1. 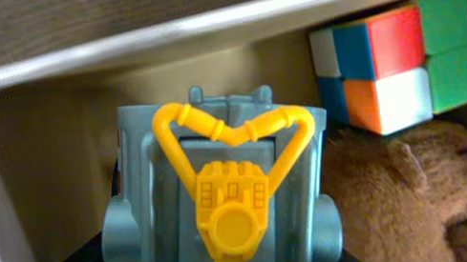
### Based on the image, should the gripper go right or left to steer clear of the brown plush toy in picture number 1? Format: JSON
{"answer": "left"}

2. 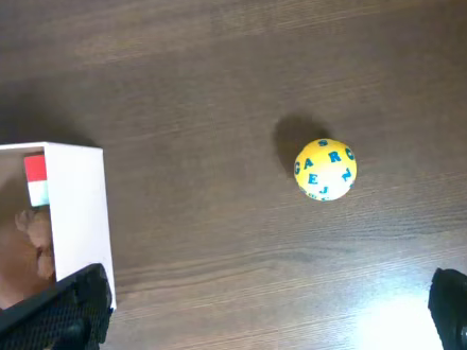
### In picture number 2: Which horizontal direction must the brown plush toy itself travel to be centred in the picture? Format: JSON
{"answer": "right"}

